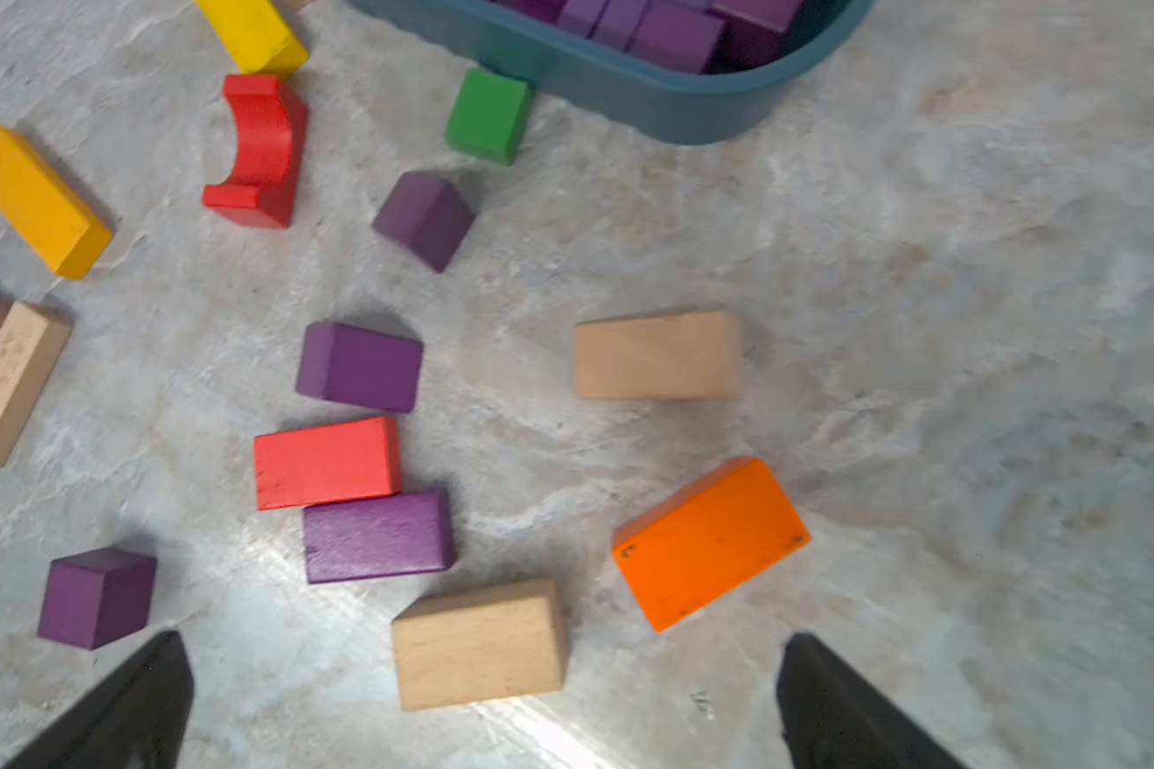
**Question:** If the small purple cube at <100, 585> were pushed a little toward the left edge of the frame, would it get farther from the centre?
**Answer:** Yes

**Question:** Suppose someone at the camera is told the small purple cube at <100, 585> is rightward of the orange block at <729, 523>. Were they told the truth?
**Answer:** No

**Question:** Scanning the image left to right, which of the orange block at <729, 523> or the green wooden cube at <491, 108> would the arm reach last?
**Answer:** The orange block

